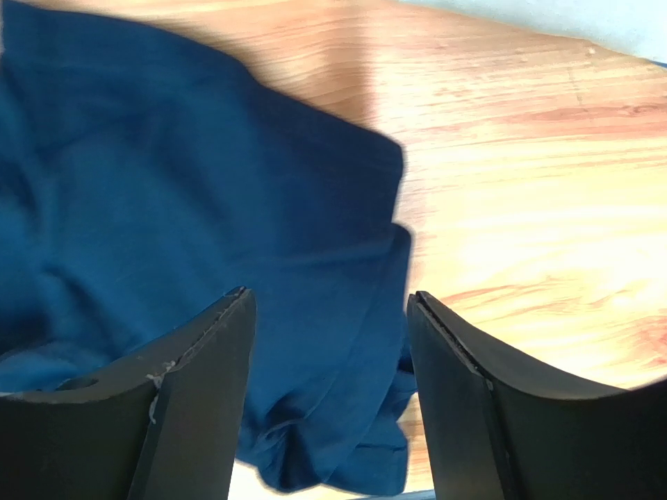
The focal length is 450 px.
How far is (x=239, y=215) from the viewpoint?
216 mm

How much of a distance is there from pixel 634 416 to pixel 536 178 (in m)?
0.20

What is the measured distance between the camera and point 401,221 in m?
0.23

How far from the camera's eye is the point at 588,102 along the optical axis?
0.670 ft

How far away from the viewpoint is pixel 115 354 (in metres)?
0.23

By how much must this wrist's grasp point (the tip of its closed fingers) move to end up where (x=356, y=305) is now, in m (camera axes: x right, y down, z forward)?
(0.014, 0.012, 0.084)

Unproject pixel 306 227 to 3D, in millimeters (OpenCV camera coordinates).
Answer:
(-13, -11, 218)

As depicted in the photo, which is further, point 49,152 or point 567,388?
point 49,152

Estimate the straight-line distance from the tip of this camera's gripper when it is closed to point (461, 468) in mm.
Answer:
74

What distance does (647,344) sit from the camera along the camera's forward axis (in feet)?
0.89

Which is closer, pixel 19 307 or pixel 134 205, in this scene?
pixel 134 205

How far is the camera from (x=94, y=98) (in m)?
0.19

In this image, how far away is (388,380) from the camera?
0.816ft

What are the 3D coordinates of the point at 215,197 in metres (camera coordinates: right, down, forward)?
(-0.057, -0.025, 0.213)

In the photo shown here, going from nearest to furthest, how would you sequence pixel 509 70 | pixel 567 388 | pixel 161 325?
pixel 567 388 < pixel 509 70 < pixel 161 325

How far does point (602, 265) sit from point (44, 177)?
28.8 centimetres

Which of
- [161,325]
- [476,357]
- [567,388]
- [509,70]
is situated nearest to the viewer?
[567,388]

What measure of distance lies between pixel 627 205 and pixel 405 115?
12.6 centimetres

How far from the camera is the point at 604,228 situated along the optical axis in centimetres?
23.4

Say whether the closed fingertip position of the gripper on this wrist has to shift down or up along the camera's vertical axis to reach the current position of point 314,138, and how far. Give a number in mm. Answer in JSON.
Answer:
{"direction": "up", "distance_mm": 68}

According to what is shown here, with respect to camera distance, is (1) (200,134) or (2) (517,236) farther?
(2) (517,236)

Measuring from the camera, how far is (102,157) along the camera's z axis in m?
0.20

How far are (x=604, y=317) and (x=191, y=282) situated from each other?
0.762ft

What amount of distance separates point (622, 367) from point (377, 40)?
0.24m

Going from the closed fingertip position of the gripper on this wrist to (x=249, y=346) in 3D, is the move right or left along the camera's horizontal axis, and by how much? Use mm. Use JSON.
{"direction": "left", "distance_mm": 25}

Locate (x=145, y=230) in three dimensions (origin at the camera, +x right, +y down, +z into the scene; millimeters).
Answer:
(-91, -10, 216)

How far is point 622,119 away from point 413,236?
4.38 inches
